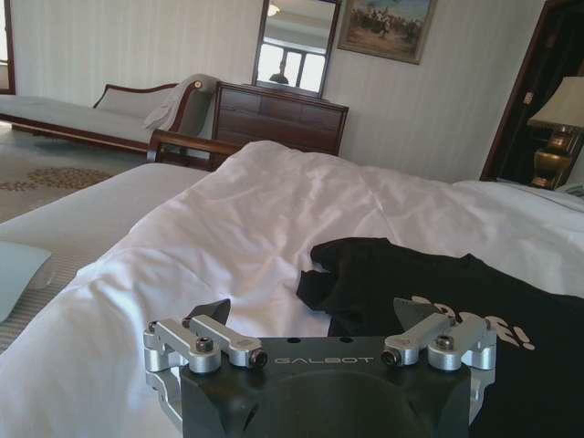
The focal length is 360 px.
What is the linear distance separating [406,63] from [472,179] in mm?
1341

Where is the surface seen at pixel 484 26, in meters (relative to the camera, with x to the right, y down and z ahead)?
(1.736, -1.799, 3.249)

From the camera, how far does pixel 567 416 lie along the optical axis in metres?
0.367

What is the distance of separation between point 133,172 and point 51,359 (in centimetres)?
132.9

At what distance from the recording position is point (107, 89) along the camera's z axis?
3.481 m

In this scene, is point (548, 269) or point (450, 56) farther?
point (450, 56)

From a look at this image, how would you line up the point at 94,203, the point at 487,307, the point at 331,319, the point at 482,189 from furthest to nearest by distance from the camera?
the point at 482,189
the point at 94,203
the point at 487,307
the point at 331,319

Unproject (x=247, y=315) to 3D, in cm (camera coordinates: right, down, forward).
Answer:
(-5.3, 10.6, 41.8)

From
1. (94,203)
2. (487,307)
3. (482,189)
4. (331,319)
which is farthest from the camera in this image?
(482,189)

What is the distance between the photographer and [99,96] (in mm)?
3576

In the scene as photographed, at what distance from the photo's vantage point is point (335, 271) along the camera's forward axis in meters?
0.519

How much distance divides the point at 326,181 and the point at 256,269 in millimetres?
674

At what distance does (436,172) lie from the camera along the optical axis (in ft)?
12.060

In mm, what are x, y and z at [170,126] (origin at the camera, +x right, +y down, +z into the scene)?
(-1013, -803, 2945)

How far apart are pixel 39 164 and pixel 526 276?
3.236 metres

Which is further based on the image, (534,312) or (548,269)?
(548,269)

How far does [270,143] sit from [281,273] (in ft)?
4.119

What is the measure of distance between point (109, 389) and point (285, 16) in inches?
141.44

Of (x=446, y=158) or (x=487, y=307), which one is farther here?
(x=446, y=158)

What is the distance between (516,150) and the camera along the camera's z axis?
3.400m

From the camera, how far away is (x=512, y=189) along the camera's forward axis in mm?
1502

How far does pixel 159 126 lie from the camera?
301.5 centimetres

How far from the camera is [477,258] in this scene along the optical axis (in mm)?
706
